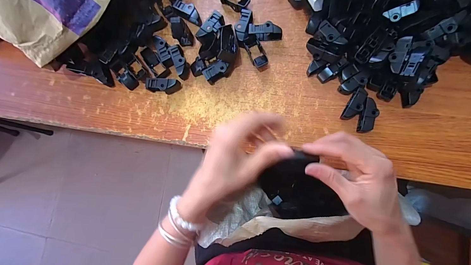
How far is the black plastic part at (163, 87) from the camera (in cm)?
34.5
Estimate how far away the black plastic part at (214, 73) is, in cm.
33.6
